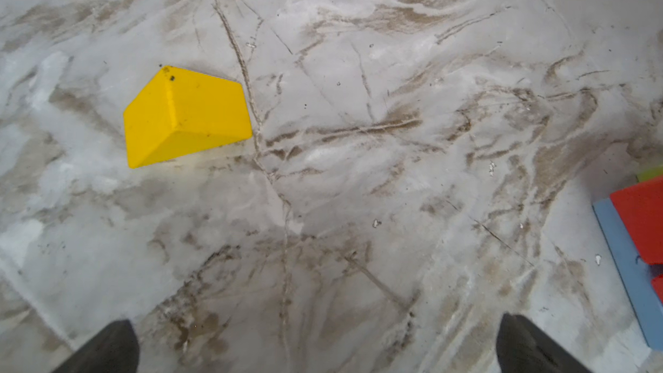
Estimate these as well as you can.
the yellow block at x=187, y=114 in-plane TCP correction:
left by 5.4 cm and up by 2.6 cm
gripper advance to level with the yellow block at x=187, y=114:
8.0 cm
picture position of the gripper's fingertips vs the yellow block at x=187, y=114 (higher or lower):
lower
